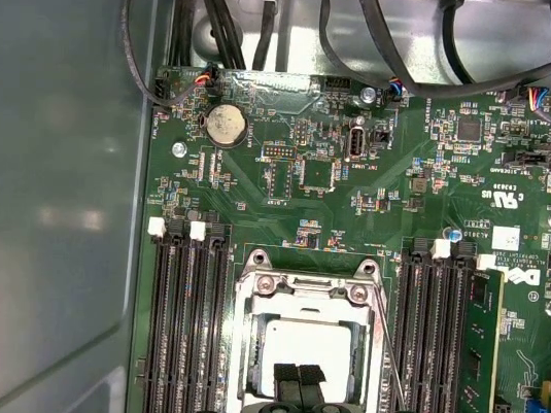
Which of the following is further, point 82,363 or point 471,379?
point 471,379

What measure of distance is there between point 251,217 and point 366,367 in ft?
0.310

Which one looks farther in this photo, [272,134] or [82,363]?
[272,134]

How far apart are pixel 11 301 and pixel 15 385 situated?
2.8cm

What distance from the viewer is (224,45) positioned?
0.222m

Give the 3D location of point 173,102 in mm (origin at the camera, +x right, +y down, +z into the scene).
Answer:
(-50, -50, 197)

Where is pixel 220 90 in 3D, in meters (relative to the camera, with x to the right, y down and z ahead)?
(-0.028, -0.060, 0.209)

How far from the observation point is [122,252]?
0.197 m

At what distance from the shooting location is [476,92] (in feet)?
0.656

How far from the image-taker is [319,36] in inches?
8.83

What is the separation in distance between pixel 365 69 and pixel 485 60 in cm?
6.4

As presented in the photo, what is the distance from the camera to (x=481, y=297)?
0.611ft

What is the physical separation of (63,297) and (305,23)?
182 mm

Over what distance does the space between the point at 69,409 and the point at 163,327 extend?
5.7cm

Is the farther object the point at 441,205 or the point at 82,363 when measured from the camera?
the point at 441,205

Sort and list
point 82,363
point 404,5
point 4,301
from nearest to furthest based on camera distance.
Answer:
point 4,301 < point 82,363 < point 404,5

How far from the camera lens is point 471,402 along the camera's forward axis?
18.7 cm

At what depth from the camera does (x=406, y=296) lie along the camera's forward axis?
20.3 cm

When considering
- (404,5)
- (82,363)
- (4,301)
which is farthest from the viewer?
(404,5)

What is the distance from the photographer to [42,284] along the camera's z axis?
5.23 inches

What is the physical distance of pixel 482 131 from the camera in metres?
0.207

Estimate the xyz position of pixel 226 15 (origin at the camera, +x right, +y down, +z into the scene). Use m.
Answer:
(-0.027, -0.104, 0.221)

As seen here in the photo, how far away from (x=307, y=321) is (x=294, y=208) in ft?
0.186
